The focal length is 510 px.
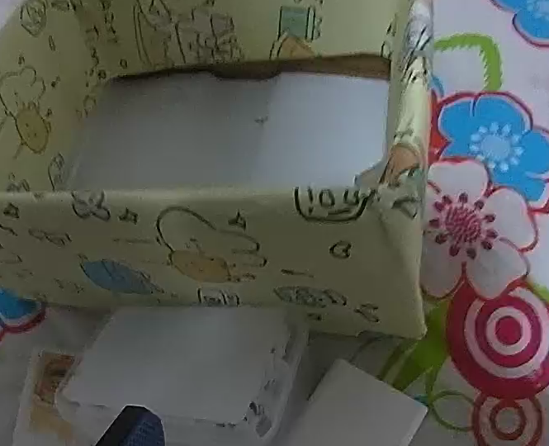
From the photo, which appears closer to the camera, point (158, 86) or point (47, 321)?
point (47, 321)

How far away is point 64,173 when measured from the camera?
264mm

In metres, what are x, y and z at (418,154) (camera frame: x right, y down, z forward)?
(0.035, -0.018, 0.122)

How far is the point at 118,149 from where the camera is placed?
272 mm

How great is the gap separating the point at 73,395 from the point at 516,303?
0.591 ft

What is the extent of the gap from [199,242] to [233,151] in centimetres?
12.6

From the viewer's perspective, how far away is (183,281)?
168mm

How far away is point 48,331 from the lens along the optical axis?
0.766 feet

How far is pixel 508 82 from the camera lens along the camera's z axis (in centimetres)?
25.9

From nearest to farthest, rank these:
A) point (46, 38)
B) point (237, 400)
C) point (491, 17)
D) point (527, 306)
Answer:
point (237, 400) < point (527, 306) < point (46, 38) < point (491, 17)

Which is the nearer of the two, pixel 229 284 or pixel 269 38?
pixel 229 284

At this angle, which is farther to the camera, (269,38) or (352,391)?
(269,38)

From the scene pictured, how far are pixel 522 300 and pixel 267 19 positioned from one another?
18.1cm

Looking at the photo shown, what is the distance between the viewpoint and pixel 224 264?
0.149 meters

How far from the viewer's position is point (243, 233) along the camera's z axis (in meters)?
0.130

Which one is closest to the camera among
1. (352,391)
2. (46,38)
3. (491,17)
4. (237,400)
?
(237,400)

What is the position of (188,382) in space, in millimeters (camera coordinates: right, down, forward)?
(-29, 51, 157)

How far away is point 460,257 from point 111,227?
0.147 metres

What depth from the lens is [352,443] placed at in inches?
6.30

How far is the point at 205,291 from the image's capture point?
0.568 ft

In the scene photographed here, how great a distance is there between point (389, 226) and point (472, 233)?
114mm

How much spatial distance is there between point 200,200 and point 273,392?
66 millimetres

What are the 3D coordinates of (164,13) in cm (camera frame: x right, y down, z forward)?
(-6.0, -10.9, 24.6)
